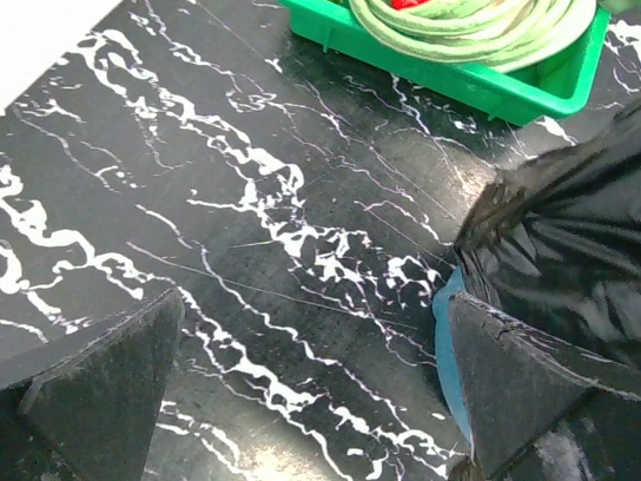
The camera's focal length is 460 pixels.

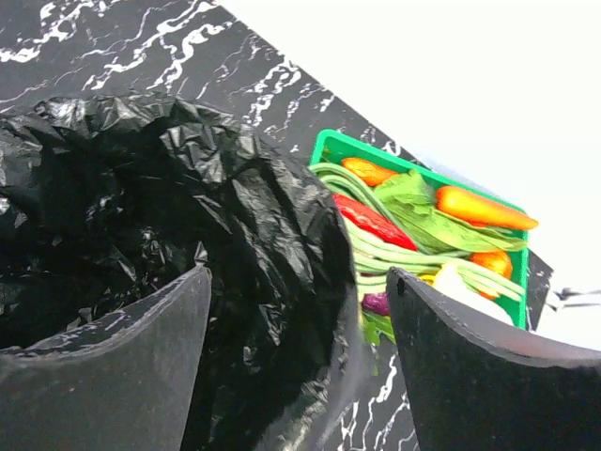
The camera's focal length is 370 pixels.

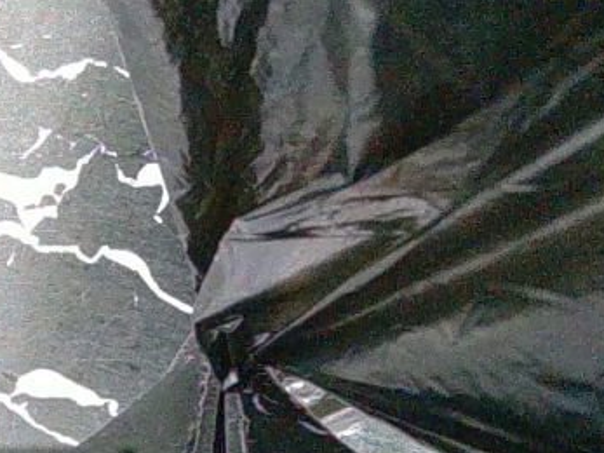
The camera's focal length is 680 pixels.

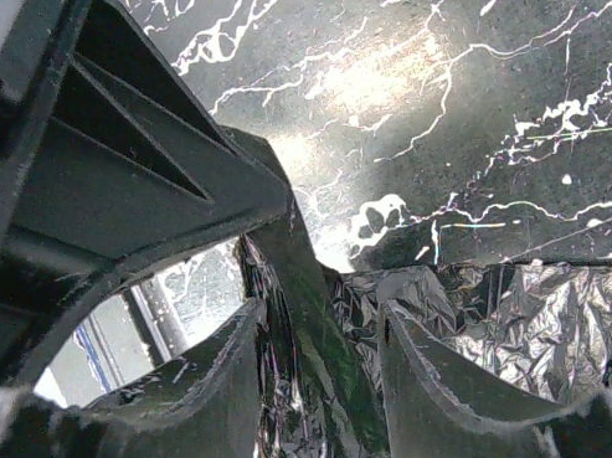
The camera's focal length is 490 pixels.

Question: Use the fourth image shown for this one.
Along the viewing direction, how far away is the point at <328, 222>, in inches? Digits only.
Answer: 12.5

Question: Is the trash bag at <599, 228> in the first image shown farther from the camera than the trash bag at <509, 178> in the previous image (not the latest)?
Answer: No.

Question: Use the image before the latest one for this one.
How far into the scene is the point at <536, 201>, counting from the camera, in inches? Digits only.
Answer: 7.9

